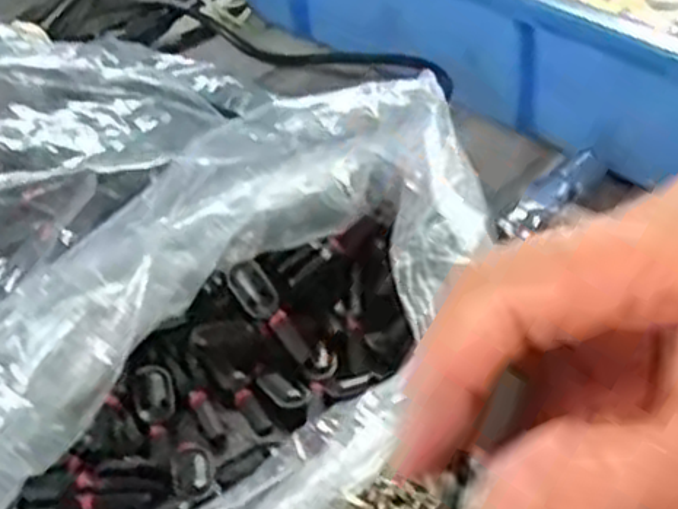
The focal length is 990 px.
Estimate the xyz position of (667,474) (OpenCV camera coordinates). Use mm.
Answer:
(59, 40, 173)

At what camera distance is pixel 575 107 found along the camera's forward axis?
0.42 meters

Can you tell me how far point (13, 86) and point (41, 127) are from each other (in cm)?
1.9

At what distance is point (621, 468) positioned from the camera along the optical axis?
0.574ft

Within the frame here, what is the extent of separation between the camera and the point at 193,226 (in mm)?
341

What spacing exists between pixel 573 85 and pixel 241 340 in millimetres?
180

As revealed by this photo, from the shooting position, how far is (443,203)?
0.35 metres

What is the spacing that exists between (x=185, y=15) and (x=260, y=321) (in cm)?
26.5

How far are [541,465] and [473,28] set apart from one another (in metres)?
0.29

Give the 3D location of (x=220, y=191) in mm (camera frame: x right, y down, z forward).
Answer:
(-39, -21, 340)

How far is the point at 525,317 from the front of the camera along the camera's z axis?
18.3cm

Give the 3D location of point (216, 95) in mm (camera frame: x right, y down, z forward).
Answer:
(-53, -70, 448)

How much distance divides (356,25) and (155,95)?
0.452ft

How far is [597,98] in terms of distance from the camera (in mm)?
408

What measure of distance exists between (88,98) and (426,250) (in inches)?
6.08

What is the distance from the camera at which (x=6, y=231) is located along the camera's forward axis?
0.36 m

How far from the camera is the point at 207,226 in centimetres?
34.1

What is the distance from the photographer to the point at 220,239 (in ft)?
1.12
